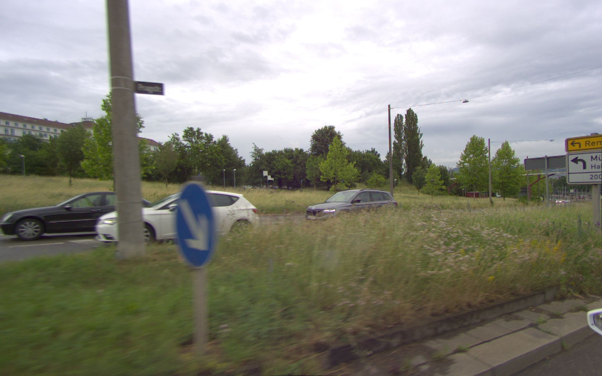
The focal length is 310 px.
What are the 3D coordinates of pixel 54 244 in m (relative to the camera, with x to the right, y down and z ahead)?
(-6.67, 1.41, 8.27)

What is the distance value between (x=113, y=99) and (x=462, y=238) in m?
6.12

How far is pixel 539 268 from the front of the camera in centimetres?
439

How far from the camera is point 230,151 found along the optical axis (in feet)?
217

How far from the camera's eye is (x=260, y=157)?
79.6m

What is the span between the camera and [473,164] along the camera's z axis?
53837 mm

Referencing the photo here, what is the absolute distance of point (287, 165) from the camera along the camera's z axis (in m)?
78.6

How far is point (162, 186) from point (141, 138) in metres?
22.6

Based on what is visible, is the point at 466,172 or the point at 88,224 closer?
the point at 88,224

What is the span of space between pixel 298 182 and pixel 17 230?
226 feet

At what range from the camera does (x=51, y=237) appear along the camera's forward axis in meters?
10.0

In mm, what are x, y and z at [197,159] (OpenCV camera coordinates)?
(-20092, -5565, 58487)

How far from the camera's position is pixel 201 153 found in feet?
194

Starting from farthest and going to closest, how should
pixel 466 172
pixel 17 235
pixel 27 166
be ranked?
pixel 27 166 → pixel 466 172 → pixel 17 235

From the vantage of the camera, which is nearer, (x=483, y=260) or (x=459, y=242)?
(x=483, y=260)

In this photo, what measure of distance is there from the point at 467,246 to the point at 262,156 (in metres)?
75.1

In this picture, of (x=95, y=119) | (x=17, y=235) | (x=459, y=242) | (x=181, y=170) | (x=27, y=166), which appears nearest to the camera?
(x=459, y=242)

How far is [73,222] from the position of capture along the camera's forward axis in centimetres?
936

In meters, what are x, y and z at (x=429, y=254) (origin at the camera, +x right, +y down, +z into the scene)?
(1.69, 0.83, 4.14)

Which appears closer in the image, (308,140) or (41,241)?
(41,241)

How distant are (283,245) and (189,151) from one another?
2453 inches

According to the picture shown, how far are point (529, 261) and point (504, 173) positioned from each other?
76854 mm

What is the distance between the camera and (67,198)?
21928 millimetres
